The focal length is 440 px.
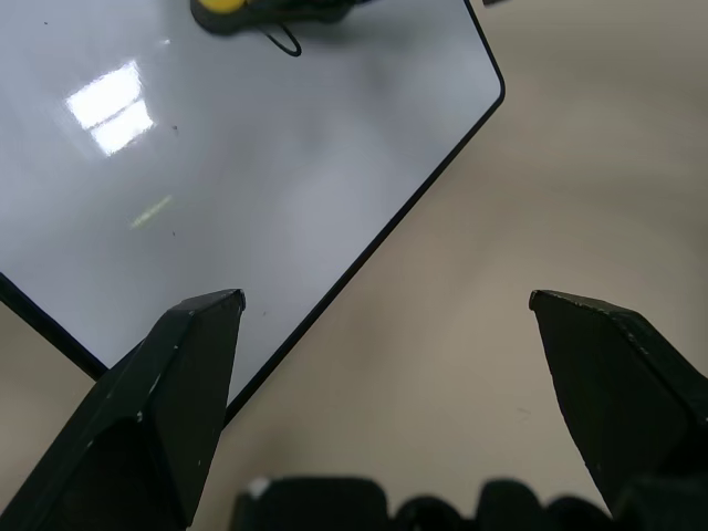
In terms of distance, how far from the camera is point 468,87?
267 mm

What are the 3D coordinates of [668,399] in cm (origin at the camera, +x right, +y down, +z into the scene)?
(4.5, 1.9, 6.2)

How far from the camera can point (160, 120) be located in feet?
0.489

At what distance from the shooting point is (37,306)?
12.1 centimetres

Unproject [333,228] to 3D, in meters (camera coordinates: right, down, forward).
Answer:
(-0.009, -0.018, 0.197)

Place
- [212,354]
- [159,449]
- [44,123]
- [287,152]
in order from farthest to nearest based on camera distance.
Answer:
[287,152], [44,123], [212,354], [159,449]

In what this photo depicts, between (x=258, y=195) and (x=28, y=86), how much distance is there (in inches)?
3.07

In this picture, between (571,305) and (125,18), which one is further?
(125,18)

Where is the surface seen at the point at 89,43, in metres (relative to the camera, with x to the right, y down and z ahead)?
(-0.083, -0.070, 0.135)

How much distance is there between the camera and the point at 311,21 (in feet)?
0.613

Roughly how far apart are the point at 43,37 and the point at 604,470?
0.179 metres

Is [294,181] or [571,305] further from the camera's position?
[294,181]

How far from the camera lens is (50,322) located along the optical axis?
123mm

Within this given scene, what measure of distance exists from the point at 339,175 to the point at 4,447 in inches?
6.24

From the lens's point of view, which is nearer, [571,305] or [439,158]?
[571,305]

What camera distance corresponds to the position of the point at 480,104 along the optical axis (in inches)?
10.85

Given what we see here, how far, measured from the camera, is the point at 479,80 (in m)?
0.275

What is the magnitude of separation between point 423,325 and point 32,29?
0.578ft

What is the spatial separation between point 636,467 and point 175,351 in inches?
2.93

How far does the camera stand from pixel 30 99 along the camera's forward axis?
0.125 m

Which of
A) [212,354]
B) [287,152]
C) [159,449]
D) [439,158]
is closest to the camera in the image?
[159,449]

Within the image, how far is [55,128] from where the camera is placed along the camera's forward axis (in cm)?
12.8

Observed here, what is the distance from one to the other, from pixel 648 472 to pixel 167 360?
75 mm
